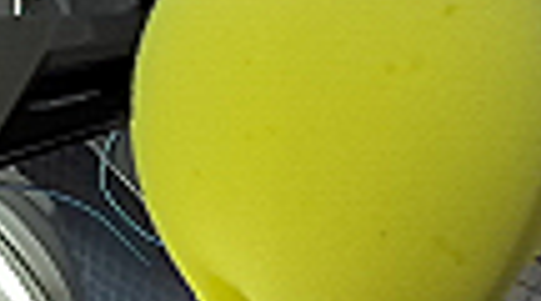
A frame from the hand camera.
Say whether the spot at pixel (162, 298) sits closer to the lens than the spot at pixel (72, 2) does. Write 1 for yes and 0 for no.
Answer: 0
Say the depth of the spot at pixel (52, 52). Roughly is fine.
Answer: 10 in
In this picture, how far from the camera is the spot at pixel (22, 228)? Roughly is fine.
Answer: 28 in
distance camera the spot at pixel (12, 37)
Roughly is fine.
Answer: 9 in
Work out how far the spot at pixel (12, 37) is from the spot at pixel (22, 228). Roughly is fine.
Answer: 23 in
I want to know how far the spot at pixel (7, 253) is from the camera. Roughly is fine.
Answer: 27 in
